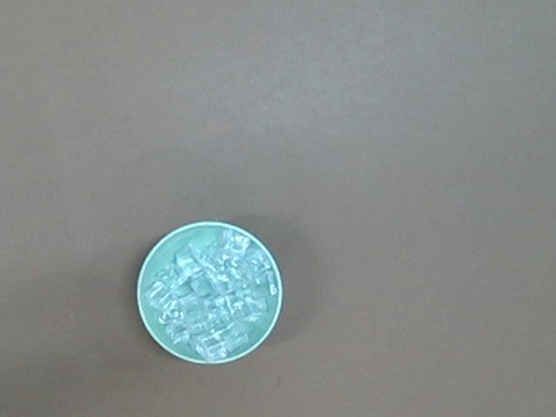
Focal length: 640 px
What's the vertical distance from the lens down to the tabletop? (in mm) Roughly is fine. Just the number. 624
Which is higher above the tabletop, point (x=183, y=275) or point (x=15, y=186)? point (x=183, y=275)
